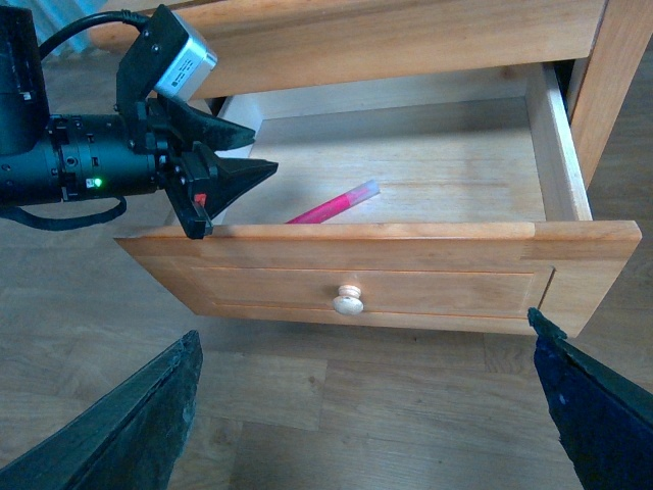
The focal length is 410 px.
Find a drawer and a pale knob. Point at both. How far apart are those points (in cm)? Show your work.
Drawer: pixel (480, 232), depth ~ 25.1 cm
Pale knob: pixel (348, 303), depth ~ 31.5 cm
Offset across the image ~ 9.4 cm
Depth offset = 31.5 - 25.1 = 6.4 cm
Total distance = sqrt(offset across the image**2 + depth offset**2) = sqrt(9.4**2 + 6.4**2) = 11.4 cm
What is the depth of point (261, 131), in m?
0.54
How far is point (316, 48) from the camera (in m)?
0.35
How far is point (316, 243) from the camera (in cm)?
28.3
